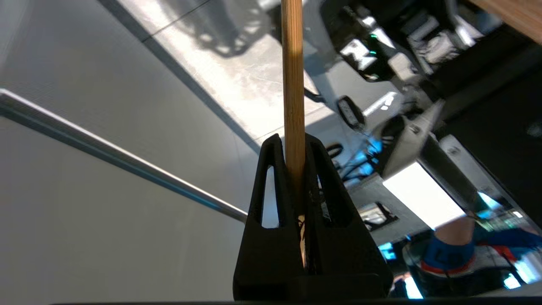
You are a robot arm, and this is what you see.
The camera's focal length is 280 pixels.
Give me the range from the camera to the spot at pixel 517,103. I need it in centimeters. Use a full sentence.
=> From where the picture was taken, the spot at pixel 517,103 is about 26.5cm away.
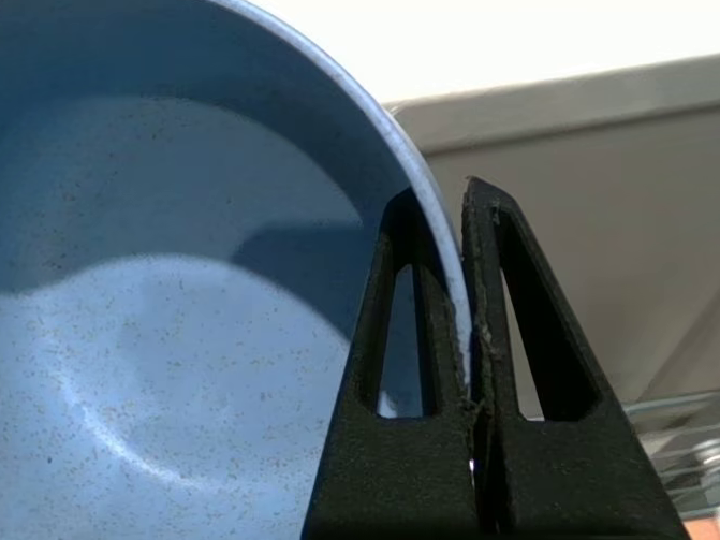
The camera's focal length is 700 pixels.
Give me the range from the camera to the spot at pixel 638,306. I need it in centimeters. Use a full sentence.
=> From where the picture was taken, the spot at pixel 638,306 is about 65.4cm away.
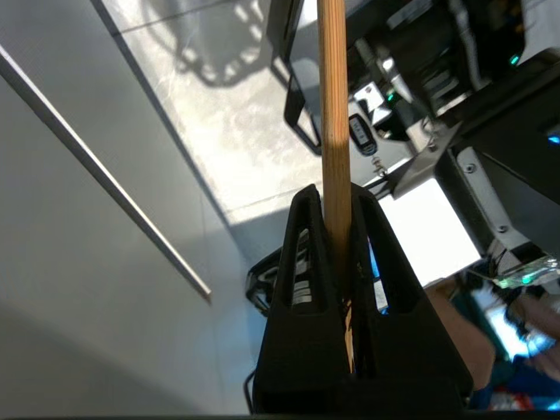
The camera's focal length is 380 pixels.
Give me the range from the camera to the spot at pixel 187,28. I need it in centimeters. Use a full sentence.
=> From where the picture was taken, the spot at pixel 187,28 is about 80.8cm away.
